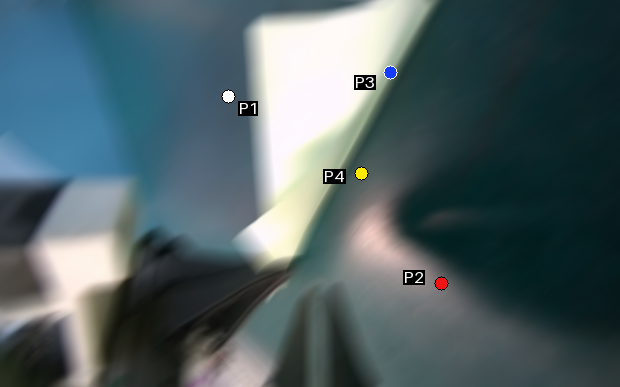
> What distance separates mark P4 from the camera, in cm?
10.7 cm.
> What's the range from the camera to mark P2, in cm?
9.5 cm.
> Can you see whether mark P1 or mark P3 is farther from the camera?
Mark P1.
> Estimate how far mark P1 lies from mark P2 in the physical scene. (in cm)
17.6 cm.
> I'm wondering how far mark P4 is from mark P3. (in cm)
4.3 cm.
